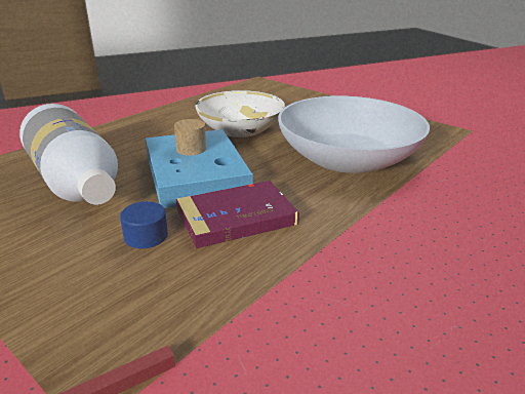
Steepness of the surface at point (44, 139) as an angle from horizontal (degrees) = 40
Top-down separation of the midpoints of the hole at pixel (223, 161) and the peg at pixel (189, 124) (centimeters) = 5
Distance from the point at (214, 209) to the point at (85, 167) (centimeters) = 12
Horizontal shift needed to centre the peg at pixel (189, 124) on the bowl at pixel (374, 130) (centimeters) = 19
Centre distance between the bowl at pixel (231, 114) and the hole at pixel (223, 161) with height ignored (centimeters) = 15
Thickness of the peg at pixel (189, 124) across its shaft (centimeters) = 3
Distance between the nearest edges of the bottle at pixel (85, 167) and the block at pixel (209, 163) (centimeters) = 3
